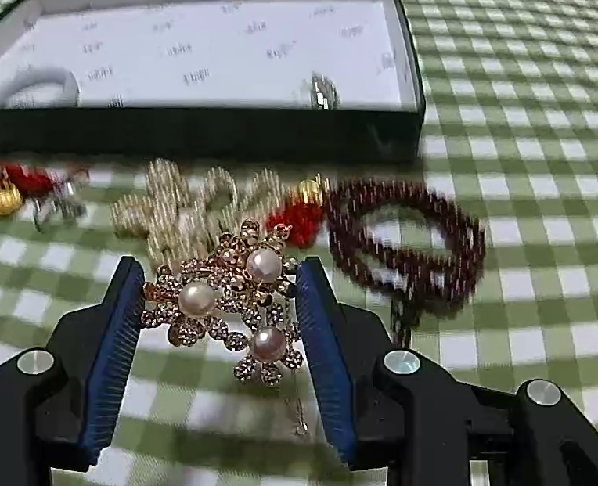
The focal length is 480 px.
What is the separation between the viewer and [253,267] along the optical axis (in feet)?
0.408

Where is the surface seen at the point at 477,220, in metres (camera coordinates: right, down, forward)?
(0.076, -0.007, 0.194)

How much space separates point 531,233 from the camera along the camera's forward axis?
0.204 m

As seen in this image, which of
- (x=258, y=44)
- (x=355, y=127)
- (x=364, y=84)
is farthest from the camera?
(x=258, y=44)

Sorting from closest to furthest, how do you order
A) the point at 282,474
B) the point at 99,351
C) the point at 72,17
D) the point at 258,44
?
the point at 99,351, the point at 282,474, the point at 258,44, the point at 72,17

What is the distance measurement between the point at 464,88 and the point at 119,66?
0.234 meters

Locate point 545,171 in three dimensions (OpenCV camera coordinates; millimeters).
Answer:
(131, -31, 229)

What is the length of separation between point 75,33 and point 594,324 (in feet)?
1.355

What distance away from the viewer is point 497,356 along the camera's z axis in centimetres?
16.9

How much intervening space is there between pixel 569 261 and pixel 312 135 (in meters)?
0.135

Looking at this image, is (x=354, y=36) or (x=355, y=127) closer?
(x=355, y=127)

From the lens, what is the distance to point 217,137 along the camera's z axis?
0.749 ft

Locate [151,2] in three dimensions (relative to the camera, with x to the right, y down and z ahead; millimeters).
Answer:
(-126, -207, 367)

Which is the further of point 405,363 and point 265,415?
point 265,415

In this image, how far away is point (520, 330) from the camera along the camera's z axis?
175 mm

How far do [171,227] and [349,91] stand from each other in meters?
0.136

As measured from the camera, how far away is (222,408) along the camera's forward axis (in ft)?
0.525

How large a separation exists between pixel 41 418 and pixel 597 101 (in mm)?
333

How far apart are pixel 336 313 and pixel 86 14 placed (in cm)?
39.9

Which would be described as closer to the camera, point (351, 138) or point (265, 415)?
point (265, 415)

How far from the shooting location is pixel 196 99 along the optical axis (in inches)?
10.79

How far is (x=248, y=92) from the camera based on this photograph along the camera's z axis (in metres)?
0.276

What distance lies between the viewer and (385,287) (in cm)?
18.9
